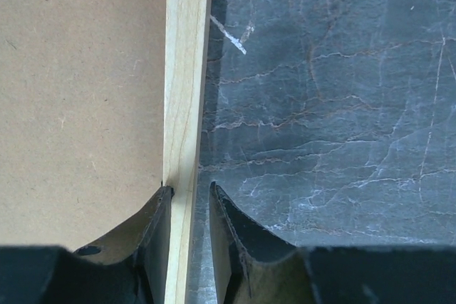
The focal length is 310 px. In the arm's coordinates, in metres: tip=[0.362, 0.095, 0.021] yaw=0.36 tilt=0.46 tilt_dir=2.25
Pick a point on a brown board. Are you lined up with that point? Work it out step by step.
Brown board: at (27, 90)
Where the gripper would land: (190, 188)
Gap right in the image: about -0.080 m
Gap up in the image: about 0.045 m
Image right, in the arm's axes = (cos(yaw), sin(yaw)) = (cos(0.36), sin(0.36)) = (0.936, 0.352)
Image up, in the arm's axes = (-sin(yaw), cos(yaw)) = (-0.352, 0.936)
Move = gap right * image right + gap up * image up = -0.080 * (0.936, 0.352) + 0.045 * (-0.352, 0.936) = (-0.091, 0.014) m
New position = tip + move = (0.362, 0.095) + (-0.091, 0.014) = (0.271, 0.109) m
Length of the move = sqrt((-0.091)^2 + 0.014^2) = 0.092 m
Lined up (within 0.02 m)? 0.092 >= 0.02, so no
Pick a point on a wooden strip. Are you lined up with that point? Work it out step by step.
Wooden strip: at (184, 109)
Where the gripper would land: (190, 188)
Gap right in the image: about -0.002 m
Gap up in the image: about 0.040 m
Image right, in the arm's axes = (cos(yaw), sin(yaw)) = (cos(0.36), sin(0.36)) = (0.936, 0.352)
Image up, in the arm's axes = (-sin(yaw), cos(yaw)) = (-0.352, 0.936)
Move = gap right * image right + gap up * image up = -0.002 * (0.936, 0.352) + 0.040 * (-0.352, 0.936) = (-0.016, 0.037) m
New position = tip + move = (0.362, 0.095) + (-0.016, 0.037) = (0.346, 0.132) m
Length of the move = sqrt((-0.016)^2 + 0.037^2) = 0.040 m
Lined up (within 0.02 m)? 0.040 >= 0.02, so no
